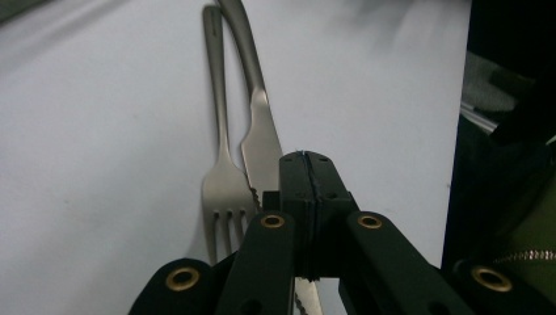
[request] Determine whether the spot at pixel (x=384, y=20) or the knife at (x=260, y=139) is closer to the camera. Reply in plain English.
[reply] That would be the knife at (x=260, y=139).
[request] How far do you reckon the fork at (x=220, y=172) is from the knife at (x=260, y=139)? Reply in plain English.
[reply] It's about 2.8 centimetres.
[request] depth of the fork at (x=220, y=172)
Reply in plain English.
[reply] Around 13.9 centimetres.
